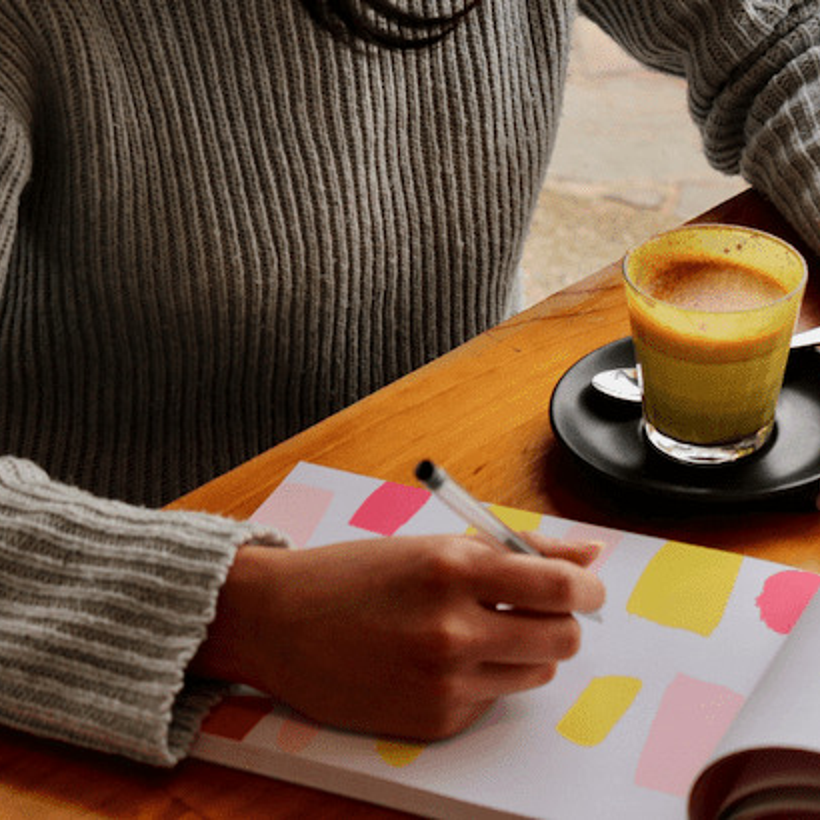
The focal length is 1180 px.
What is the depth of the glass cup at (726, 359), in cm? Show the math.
Edge pixels: (715, 225), (715, 465)
True size ≈ 14.5 cm
Size in the image = 465 - 225 = 240 px
Distance from the camera = focal length * true size / size in the image = 1180 * 14.5 / 240 = 71.3 cm
